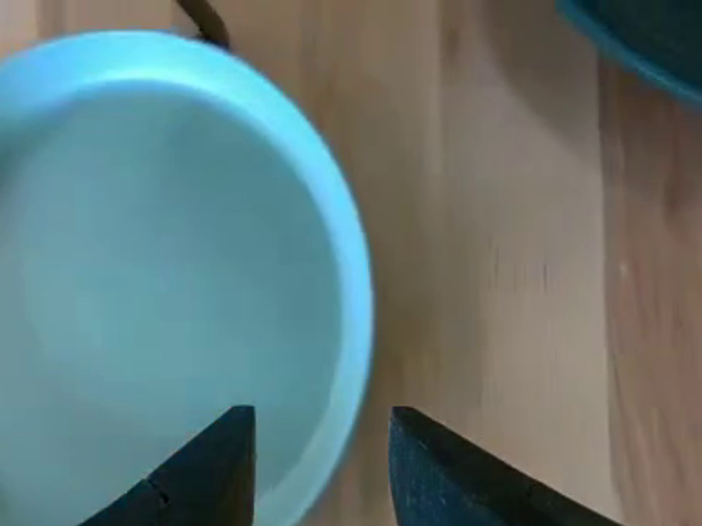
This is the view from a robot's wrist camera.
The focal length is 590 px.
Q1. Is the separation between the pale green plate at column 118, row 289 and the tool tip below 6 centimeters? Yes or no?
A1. No

